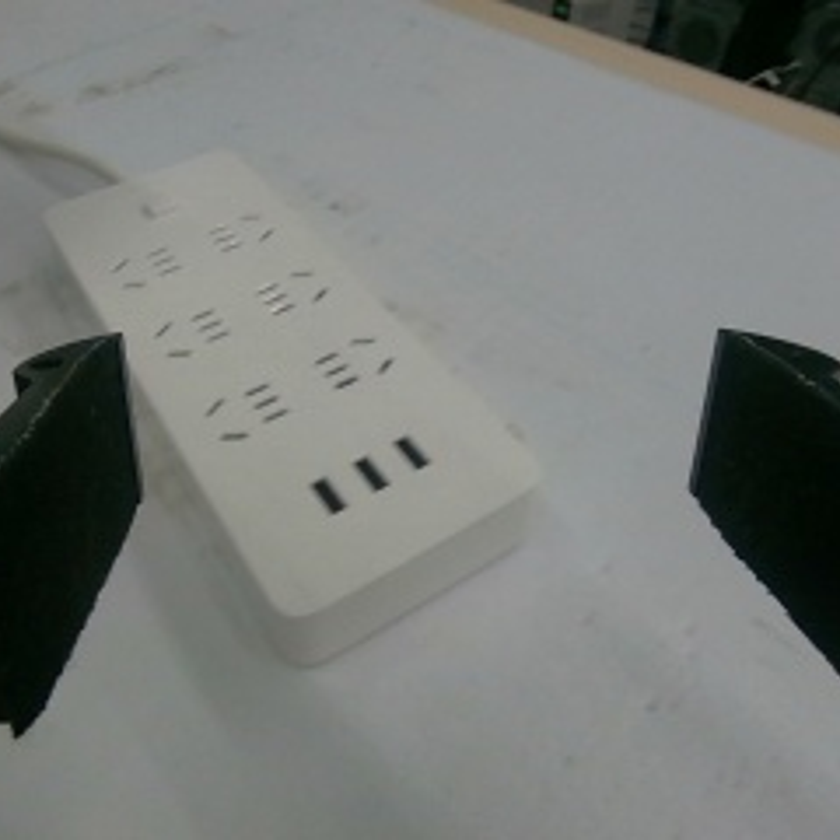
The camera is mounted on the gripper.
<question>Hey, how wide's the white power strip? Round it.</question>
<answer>8 cm</answer>
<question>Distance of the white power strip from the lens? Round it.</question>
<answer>22 cm</answer>
